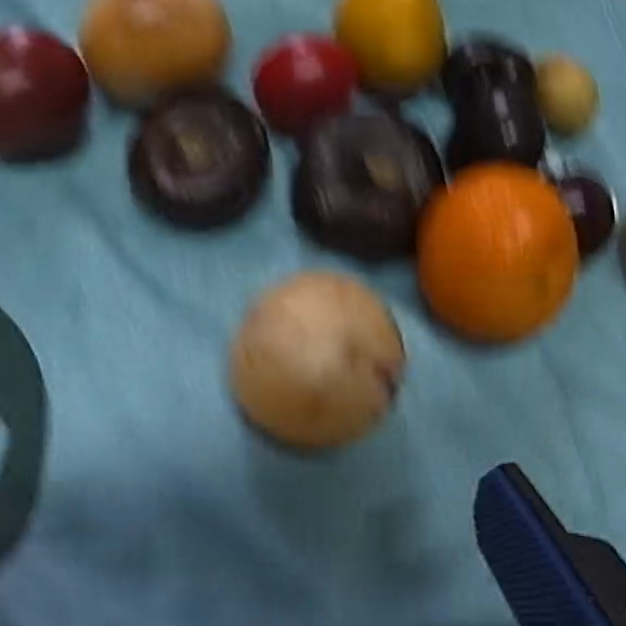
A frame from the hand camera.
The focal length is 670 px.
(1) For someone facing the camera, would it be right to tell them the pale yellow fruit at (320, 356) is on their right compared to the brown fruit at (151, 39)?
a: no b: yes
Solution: a
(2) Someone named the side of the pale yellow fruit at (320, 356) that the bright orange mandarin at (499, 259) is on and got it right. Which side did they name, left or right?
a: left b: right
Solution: b
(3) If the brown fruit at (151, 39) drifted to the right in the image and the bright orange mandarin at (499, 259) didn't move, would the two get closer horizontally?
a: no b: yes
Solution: b
